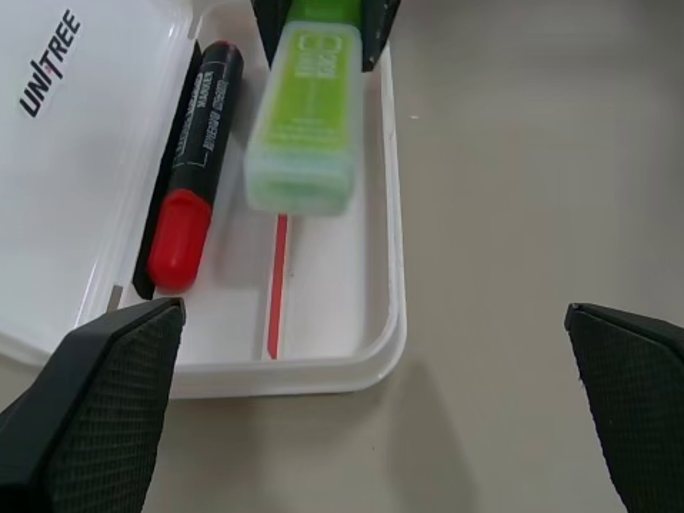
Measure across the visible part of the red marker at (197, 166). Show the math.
Real size ≈ 1.6 cm
Edges: (174, 161), (219, 171)
Apparent size = √((219 − 174)² + (171 − 161)²) = 46 px
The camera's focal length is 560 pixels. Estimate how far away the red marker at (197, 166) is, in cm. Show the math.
Depth = focal length × real size ÷ apparent size = 560 × 1.6 ÷ 46 = 19.5 cm
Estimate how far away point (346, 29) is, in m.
0.161
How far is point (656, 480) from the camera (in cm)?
7.4
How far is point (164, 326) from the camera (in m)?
0.092
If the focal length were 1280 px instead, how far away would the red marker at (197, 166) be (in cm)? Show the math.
Depth = focal length × real size ÷ apparent size = 1280 × 1.6 ÷ 46 = 44.5 cm
